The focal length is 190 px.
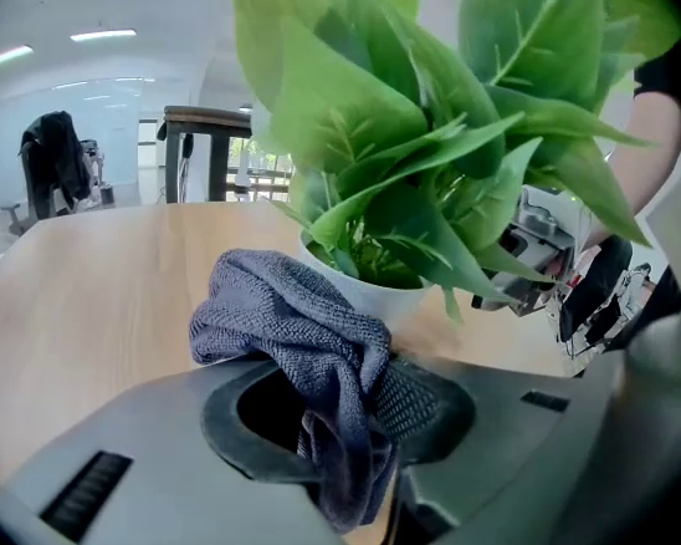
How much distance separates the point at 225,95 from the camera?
3.458m

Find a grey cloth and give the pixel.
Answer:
(291, 322)

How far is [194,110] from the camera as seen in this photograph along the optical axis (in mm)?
332

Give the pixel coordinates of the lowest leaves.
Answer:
(435, 147)

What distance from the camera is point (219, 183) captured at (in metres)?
0.513

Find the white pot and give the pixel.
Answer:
(373, 290)

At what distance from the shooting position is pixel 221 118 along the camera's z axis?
39.3 cm

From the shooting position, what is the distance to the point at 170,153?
0.361 meters

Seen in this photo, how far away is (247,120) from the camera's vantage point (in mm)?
445
